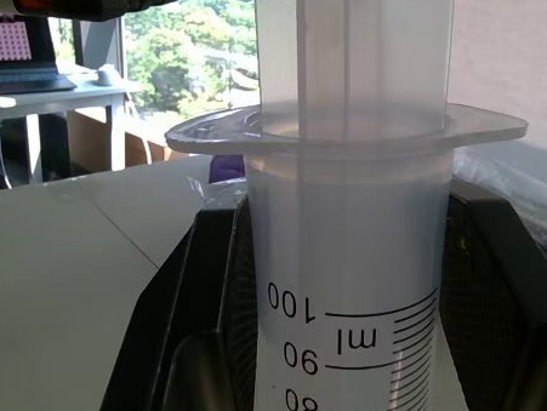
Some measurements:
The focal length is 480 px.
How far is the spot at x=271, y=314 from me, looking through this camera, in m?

approximately 0.086 metres

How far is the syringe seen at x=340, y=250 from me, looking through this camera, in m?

approximately 0.075 metres

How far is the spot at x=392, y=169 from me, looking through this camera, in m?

approximately 0.072 metres

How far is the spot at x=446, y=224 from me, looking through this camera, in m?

approximately 0.083 metres

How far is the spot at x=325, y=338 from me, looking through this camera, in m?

approximately 0.081 metres

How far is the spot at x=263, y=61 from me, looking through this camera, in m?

approximately 0.076 metres

